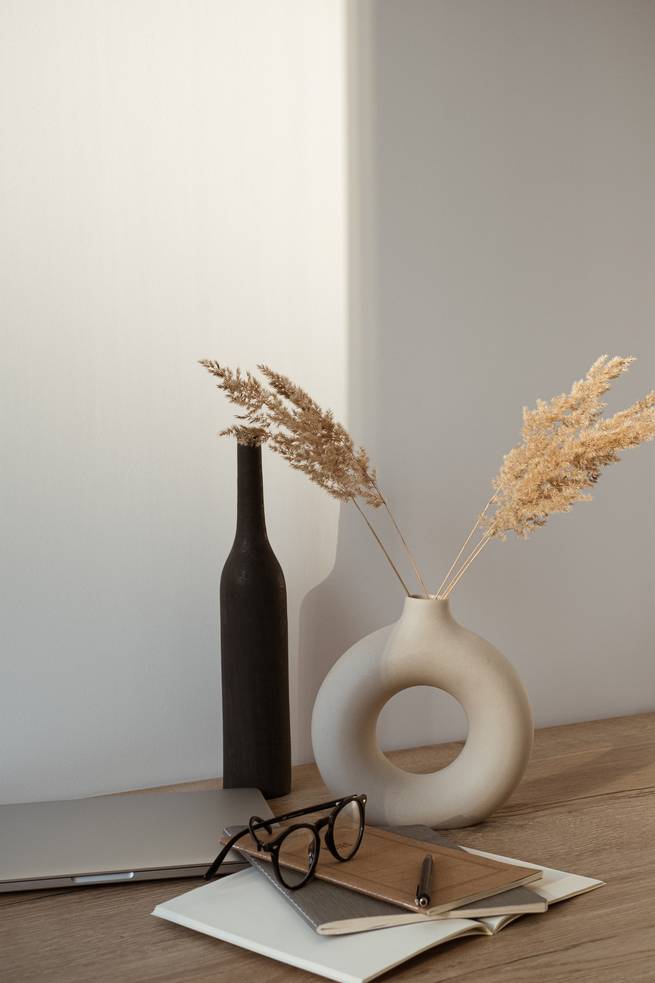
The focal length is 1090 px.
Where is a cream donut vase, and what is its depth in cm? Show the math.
Location: (447, 672)
Edges: (348, 650), (504, 801)
Size in pixels = sqrt((504 - 348)**2 + (801 - 650)**2) = 217 px
Physical size ~ 18.5 cm
Depth = focal length * physical size / size in pixels = 1090 * 18.5 / 217 = 92.9 cm
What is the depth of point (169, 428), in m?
1.080
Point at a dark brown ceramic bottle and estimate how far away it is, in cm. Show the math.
Location: (253, 648)
Edges: (247, 447), (265, 795)
Size in pixels = sqrt((265 - 247)**2 + (795 - 447)**2) = 348 px
Physical size ~ 32.0 cm
Depth = focal length * physical size / size in pixels = 1090 * 32.0 / 348 = 100.2 cm
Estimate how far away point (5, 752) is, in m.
1.018
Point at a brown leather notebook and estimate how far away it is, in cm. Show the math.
Location: (404, 867)
Edges: (221, 841), (536, 879)
Size in pixels = sqrt((536 - 221)**2 + (879 - 841)**2) = 317 px
Physical size ~ 22.4 cm
Depth = focal length * physical size / size in pixels = 1090 * 22.4 / 317 = 77.0 cm
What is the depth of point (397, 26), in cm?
117.6
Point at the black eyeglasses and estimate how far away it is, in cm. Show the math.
Location: (304, 839)
Edges: (204, 876), (363, 819)
Size in pixels = sqrt((363 - 204)**2 + (876 - 819)**2) = 169 px
Physical size ~ 12.5 cm
Depth = focal length * physical size / size in pixels = 1090 * 12.5 / 169 = 80.6 cm
